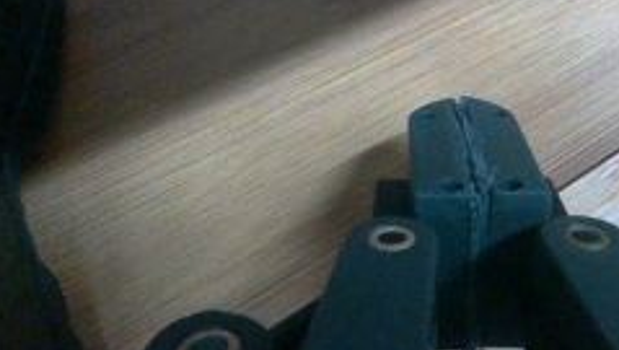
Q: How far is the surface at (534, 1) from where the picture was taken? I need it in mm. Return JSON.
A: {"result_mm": 131}
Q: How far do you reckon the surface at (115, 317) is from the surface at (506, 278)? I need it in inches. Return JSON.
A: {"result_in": 2.7}
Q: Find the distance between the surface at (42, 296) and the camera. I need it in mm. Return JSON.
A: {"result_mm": 105}
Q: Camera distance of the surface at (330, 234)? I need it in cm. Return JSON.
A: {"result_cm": 11.0}
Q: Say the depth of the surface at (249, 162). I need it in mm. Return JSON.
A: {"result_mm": 120}
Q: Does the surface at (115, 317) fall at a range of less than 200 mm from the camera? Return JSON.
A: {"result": true}
